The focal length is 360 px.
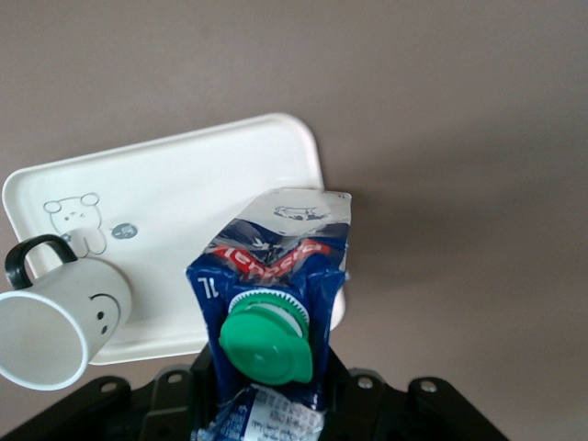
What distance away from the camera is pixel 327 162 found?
12.75 inches

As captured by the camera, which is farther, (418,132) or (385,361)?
(385,361)

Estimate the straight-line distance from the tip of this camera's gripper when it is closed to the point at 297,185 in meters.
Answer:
0.186

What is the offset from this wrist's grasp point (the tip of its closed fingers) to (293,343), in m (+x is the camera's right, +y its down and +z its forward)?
(0.010, -0.017, -0.038)

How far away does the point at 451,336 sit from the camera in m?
0.363

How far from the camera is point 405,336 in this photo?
36.6 cm

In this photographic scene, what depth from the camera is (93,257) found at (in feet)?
1.202

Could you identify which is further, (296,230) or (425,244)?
(425,244)

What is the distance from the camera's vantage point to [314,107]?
12.28 inches

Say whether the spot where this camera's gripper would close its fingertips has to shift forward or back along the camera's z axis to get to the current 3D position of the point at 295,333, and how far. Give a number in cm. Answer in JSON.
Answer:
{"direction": "back", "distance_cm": 3.7}

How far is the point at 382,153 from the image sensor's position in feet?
1.045

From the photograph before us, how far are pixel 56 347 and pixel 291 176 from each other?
28.0 centimetres

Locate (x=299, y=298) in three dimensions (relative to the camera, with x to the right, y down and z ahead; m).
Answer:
(0.001, 0.029, 0.134)

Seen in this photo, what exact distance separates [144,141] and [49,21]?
127 mm

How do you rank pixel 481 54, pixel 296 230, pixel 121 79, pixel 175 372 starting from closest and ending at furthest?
pixel 175 372
pixel 296 230
pixel 481 54
pixel 121 79

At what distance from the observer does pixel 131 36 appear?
306mm

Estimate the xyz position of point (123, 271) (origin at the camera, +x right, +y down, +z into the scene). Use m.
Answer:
(-0.180, 0.052, 0.368)

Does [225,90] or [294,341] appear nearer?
[294,341]

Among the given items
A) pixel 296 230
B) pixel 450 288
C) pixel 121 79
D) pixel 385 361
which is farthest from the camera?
pixel 385 361

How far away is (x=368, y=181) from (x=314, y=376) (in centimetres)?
22.4

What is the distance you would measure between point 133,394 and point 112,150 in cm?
27.5

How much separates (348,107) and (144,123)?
0.186 metres

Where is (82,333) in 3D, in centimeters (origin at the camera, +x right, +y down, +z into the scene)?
(-17.7, 9.3, 29.2)

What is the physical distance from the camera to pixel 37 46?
0.314m

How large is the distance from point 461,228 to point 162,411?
0.306 metres

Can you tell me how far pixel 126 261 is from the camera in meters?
0.365

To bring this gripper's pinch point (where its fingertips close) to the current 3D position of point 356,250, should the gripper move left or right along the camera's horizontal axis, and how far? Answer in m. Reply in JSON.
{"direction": "right", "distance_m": 0.068}
